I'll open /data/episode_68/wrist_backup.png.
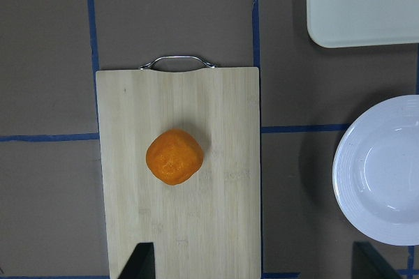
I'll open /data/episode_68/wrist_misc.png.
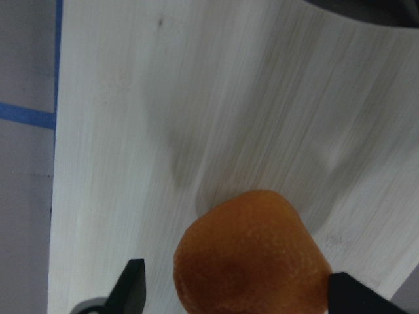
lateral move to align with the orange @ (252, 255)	Right by 0.6 centimetres
